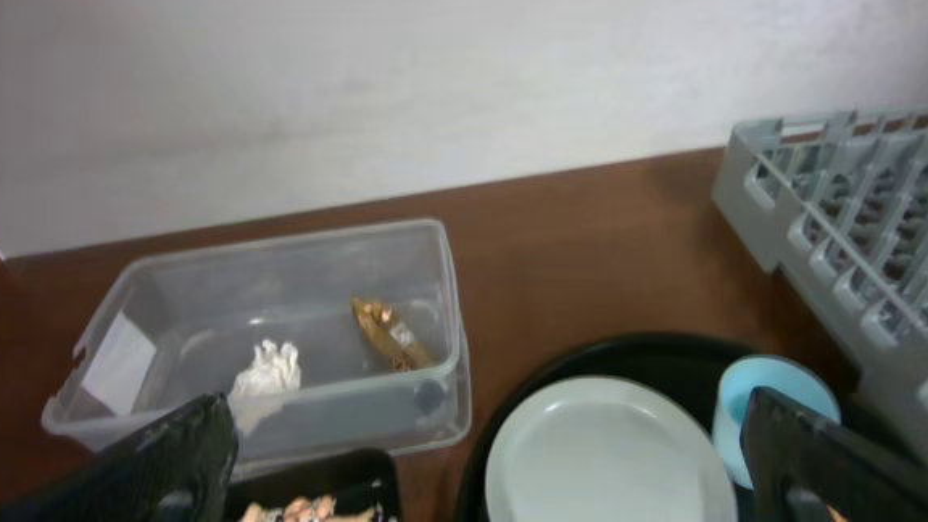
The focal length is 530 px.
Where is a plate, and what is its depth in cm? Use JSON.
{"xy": [604, 456], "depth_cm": 43.5}
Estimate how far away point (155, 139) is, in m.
0.63
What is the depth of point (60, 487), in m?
0.06
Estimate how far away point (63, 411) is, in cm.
39.7
